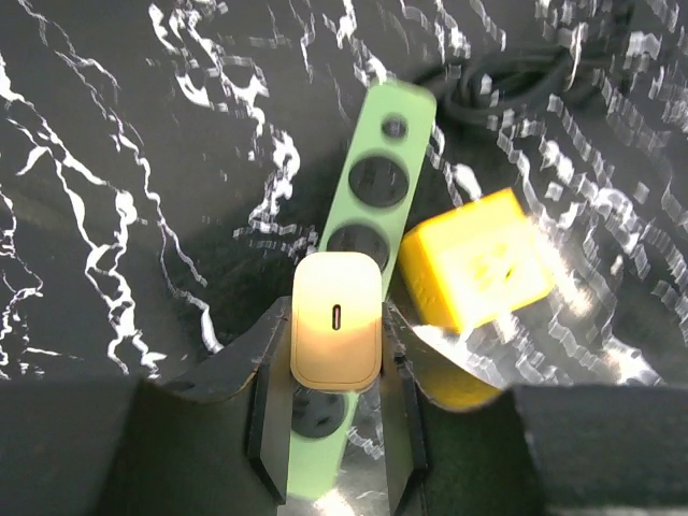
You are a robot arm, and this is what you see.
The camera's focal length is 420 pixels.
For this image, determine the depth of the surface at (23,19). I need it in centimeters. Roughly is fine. 27 centimeters
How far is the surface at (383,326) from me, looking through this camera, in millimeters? 128 millimeters
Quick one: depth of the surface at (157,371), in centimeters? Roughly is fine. 25 centimeters
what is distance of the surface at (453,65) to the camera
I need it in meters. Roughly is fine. 0.30 meters
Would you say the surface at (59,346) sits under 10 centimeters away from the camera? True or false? false
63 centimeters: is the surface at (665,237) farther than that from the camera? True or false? false
